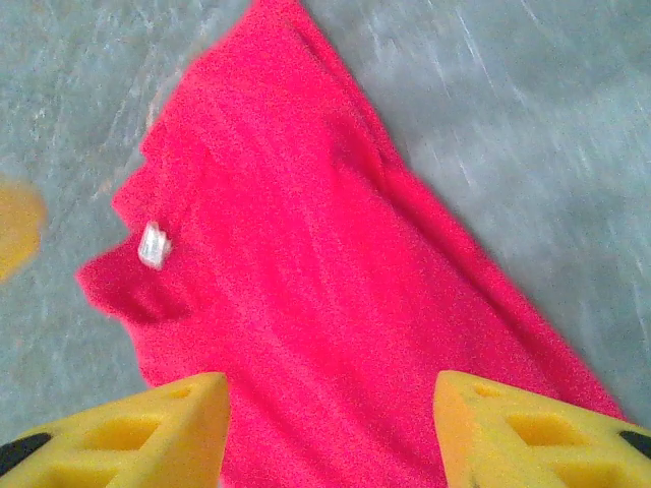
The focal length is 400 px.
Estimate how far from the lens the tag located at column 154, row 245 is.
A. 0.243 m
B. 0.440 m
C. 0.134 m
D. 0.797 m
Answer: A
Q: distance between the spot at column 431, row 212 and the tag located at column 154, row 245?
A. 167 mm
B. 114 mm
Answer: A
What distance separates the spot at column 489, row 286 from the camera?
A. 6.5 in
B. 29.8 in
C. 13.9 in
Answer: A
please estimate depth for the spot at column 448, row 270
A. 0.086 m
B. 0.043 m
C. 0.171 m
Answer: C
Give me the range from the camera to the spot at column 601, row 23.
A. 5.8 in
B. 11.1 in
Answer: A
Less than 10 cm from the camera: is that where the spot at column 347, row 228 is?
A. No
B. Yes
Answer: A
